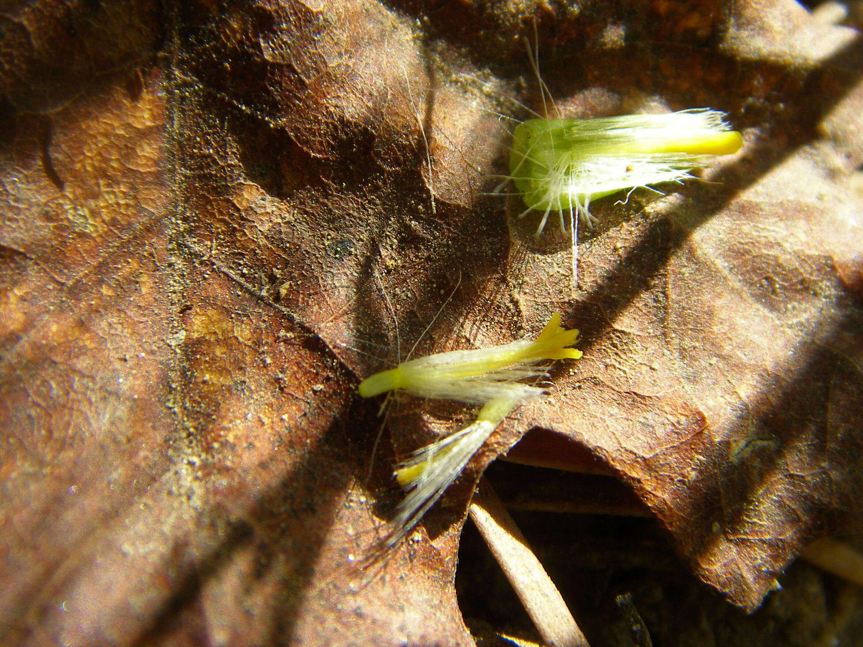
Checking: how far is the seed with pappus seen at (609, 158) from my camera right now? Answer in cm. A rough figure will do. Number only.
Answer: 3
